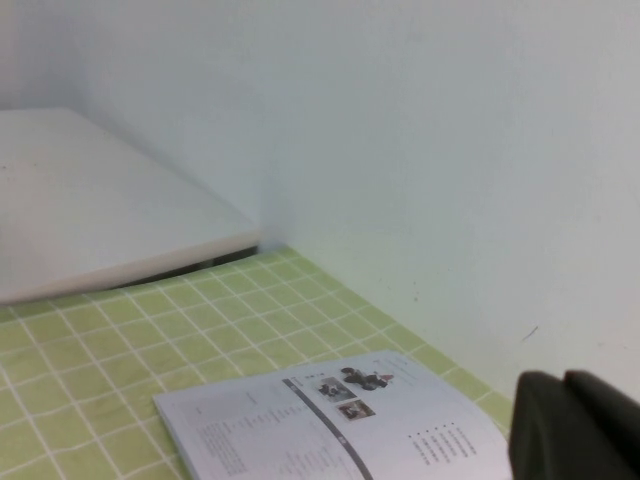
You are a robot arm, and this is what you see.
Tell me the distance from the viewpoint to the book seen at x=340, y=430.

Depth: 55.4 centimetres.

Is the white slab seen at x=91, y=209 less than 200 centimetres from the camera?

Yes

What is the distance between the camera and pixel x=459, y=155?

It's roughly 66.9 centimetres from the lens.

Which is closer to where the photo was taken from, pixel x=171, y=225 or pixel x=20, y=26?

Pixel x=171, y=225.

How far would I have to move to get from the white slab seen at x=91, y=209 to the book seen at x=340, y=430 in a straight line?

Somewhere around 55.7 centimetres.

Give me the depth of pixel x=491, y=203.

Close to 65.4 centimetres.

